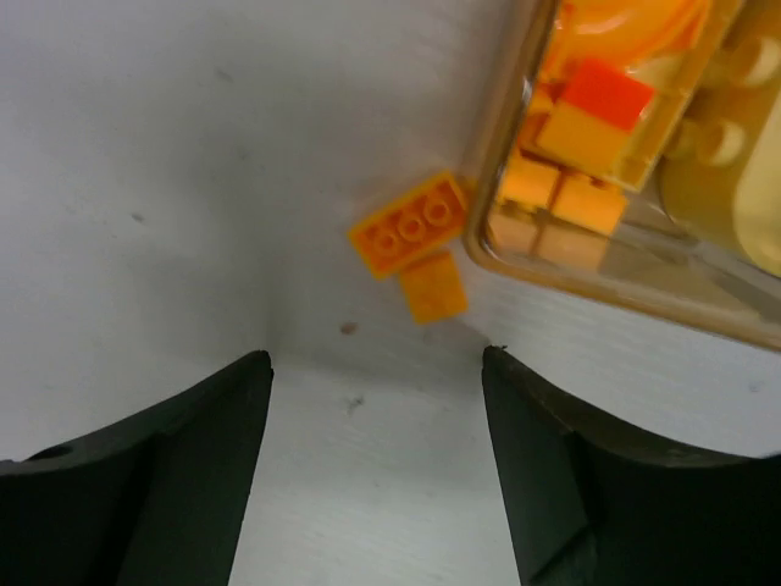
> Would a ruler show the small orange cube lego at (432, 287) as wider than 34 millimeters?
no
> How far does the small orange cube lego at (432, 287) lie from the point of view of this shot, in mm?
136
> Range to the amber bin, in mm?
136
